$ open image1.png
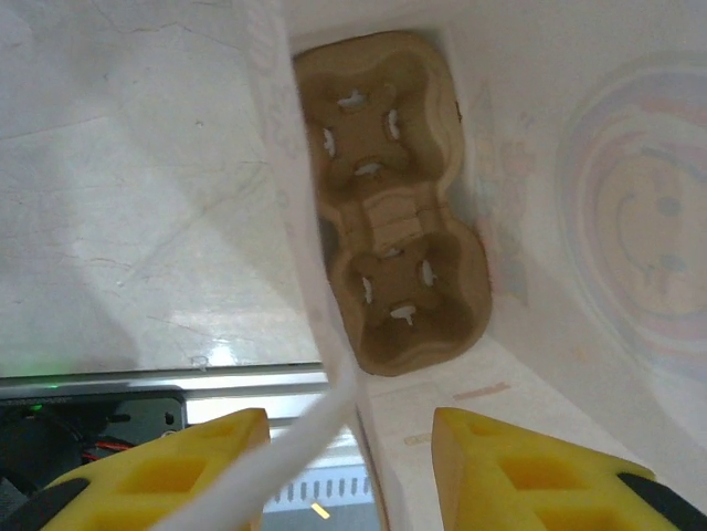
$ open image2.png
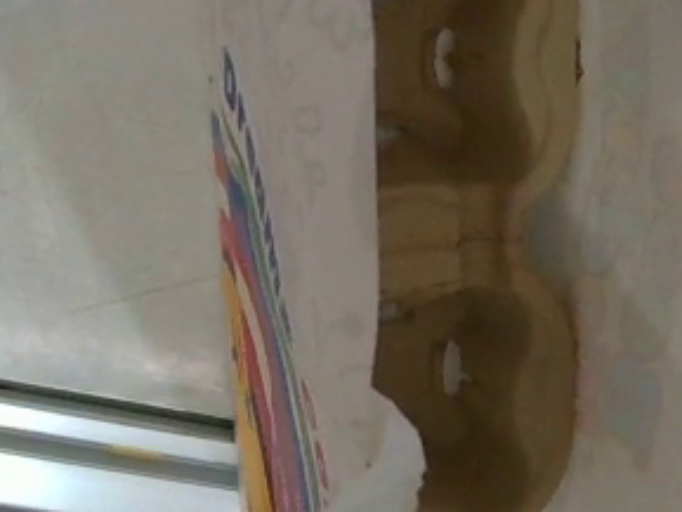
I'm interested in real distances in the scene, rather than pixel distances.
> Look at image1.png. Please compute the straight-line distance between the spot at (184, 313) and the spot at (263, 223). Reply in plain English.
I'd say 3.4 in.
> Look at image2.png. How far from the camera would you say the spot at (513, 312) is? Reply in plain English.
Estimated at 12.4 in.
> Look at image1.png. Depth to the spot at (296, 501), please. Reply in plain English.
14.6 in, roughly.
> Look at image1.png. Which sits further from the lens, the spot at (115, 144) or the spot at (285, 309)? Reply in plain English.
the spot at (285, 309)
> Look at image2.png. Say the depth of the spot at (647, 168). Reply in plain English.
The depth is 11.7 in.
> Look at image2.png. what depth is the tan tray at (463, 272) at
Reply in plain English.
Depth: 12.5 in.
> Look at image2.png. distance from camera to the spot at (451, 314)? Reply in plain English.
12.7 in or so.
